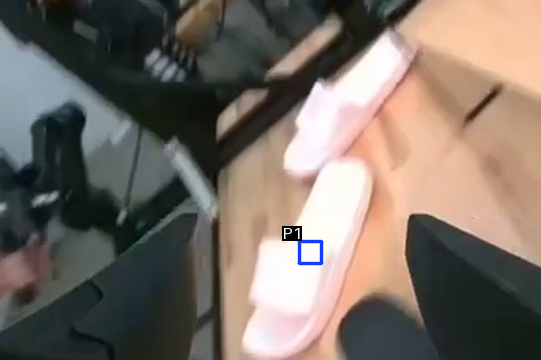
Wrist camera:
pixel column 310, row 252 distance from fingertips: 0.434 meters
